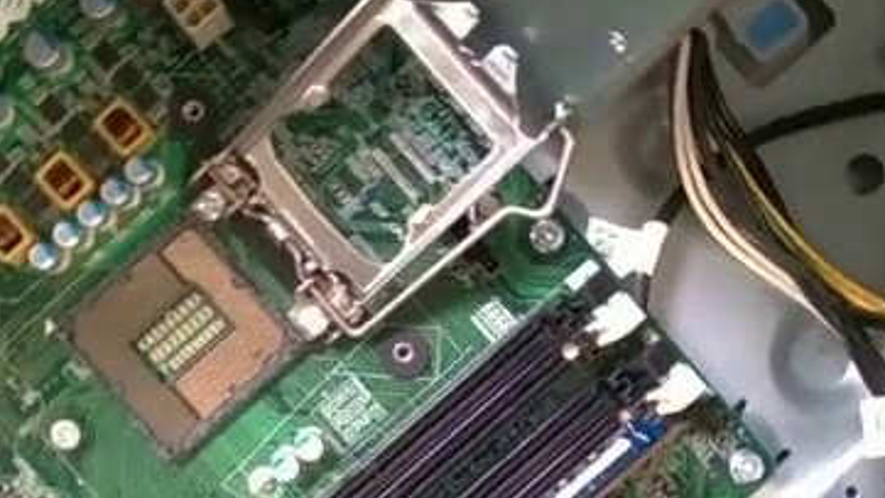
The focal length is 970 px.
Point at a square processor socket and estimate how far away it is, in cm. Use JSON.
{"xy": [175, 332], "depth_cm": 22.7}
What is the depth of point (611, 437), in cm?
21.6
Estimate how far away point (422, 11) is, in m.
0.200
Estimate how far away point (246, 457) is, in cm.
22.9
